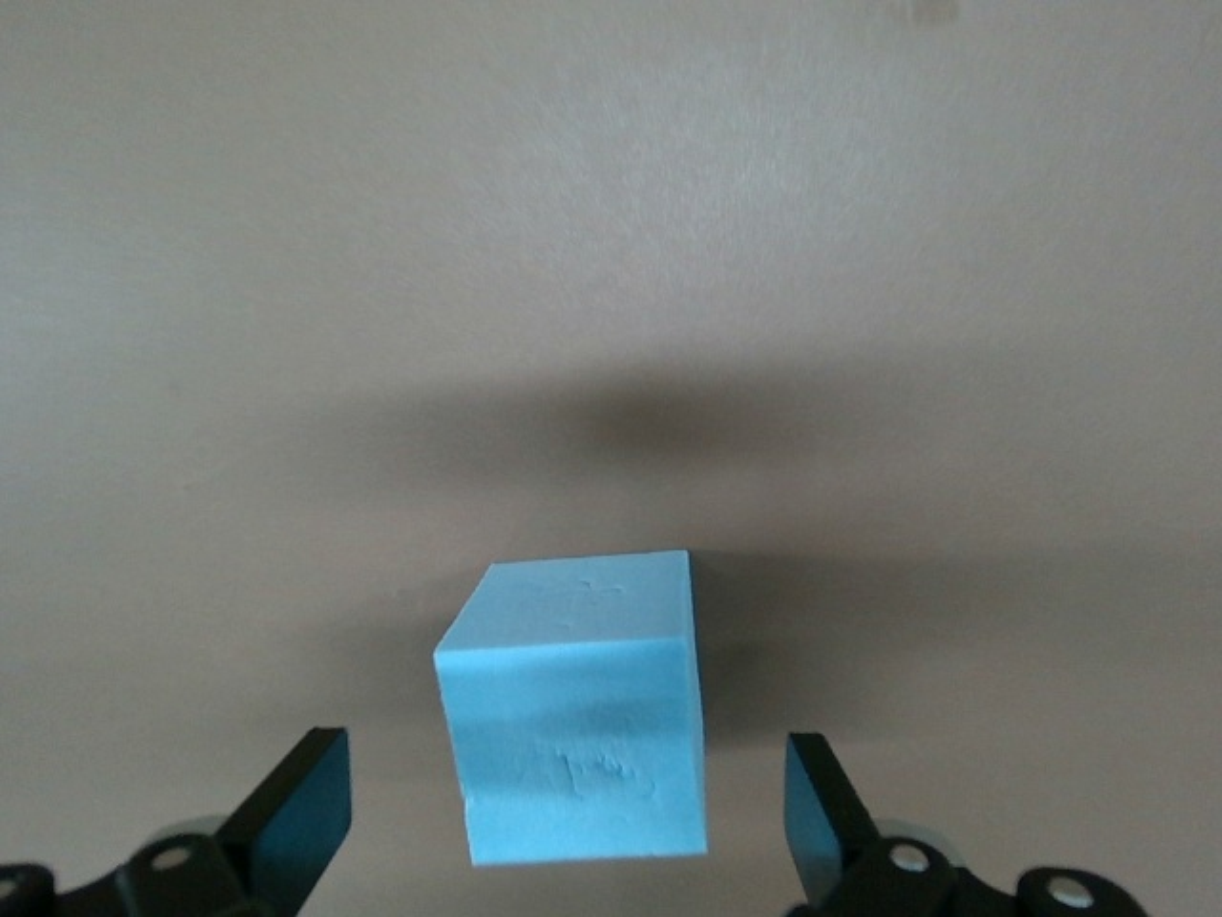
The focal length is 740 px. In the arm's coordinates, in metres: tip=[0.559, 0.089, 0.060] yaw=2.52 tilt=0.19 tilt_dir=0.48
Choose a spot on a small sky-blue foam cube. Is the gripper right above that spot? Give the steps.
Small sky-blue foam cube: pixel (579, 711)
Spot straight below the gripper: (575, 724)
Error right in the picture: about 0.001 m
Error up in the picture: about 0.004 m
Picture right, in the arm's axes = (cos(yaw), sin(yaw)) = (cos(2.52), sin(2.52)) = (-0.813, 0.582)
Picture up, in the arm's axes = (-sin(yaw), cos(yaw)) = (-0.582, -0.813)
Move = error right * picture right + error up * picture up = 0.001 * (-0.813, 0.582) + 0.004 * (-0.582, -0.813) = (-0.003, -0.003) m
Goal = tip + move = (0.559, 0.089) + (-0.003, -0.003) = (0.556, 0.086) m
Length of the move = sqrt((-0.003)^2 + (-0.003)^2) = 0.004 m
Lined up (within 0.02 m)? 0.004 < 0.02, so yes
